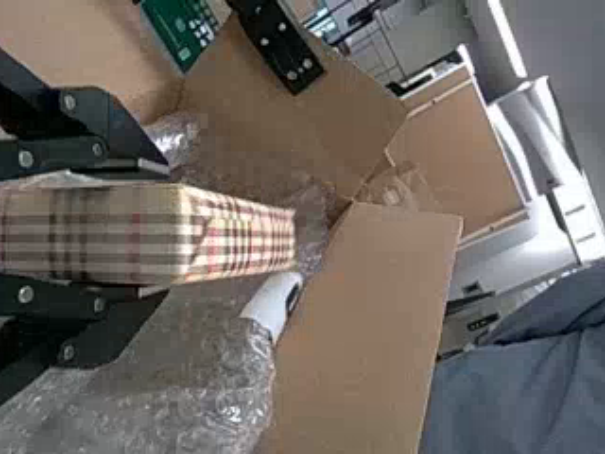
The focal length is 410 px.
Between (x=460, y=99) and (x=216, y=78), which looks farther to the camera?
(x=460, y=99)

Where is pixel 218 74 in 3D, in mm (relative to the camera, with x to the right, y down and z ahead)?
(-54, -99, 270)

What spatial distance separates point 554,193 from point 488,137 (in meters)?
1.22

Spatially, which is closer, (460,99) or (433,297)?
(433,297)

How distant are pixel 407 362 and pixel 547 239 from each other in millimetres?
4823

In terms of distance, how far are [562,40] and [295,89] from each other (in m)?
4.19

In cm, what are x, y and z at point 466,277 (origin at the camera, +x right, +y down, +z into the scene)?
(189.4, 58.0, 461.1)

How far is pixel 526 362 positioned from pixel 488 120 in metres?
2.92

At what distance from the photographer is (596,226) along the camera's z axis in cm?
374.6

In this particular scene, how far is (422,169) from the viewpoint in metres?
3.38

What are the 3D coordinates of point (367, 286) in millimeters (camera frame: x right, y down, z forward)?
(35, 32, 217)

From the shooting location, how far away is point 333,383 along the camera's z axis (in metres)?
0.17

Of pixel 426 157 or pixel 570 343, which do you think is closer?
pixel 570 343

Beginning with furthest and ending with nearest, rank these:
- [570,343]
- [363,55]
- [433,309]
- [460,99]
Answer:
[363,55], [460,99], [570,343], [433,309]

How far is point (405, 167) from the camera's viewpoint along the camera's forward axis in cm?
177.0

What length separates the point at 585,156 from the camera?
3.97 m

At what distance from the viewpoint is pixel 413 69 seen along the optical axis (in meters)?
5.88

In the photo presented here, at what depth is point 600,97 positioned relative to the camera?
323.2cm

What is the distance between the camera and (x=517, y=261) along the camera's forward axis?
4.32 metres

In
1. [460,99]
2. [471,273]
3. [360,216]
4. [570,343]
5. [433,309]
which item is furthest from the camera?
[471,273]

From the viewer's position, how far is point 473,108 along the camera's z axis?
3.11 m

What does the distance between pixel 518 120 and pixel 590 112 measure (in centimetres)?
63.3

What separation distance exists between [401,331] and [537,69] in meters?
4.97
